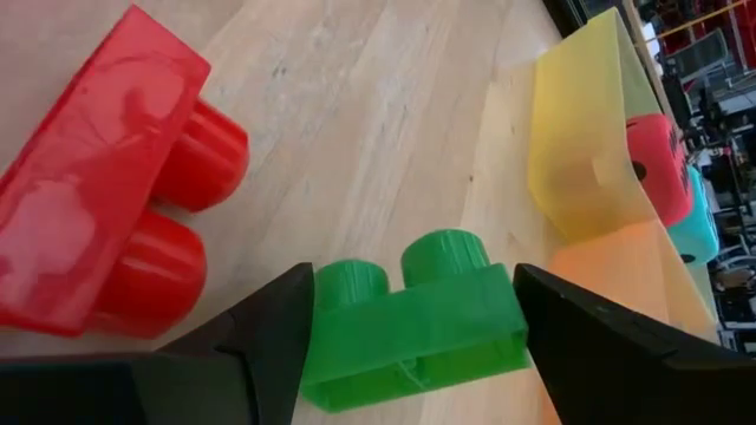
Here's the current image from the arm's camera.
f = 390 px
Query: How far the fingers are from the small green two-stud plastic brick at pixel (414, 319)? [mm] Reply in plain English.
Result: Right now, the small green two-stud plastic brick at pixel (414, 319) is 19 mm from the gripper tips.
